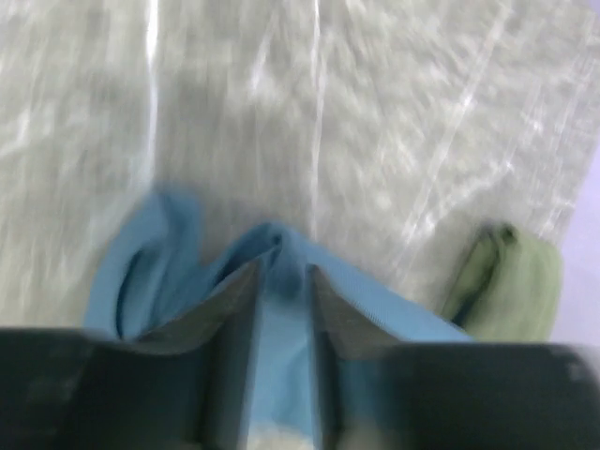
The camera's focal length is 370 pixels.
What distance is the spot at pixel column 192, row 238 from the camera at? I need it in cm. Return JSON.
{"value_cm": 21.2}
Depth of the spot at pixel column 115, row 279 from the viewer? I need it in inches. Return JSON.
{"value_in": 7.6}
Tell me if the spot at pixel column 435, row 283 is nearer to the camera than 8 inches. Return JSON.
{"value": false}
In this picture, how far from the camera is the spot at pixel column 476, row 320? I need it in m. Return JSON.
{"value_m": 0.391}
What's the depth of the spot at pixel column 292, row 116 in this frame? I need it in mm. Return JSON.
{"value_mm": 236}
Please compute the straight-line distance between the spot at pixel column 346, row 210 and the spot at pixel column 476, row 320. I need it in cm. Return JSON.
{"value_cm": 21.7}
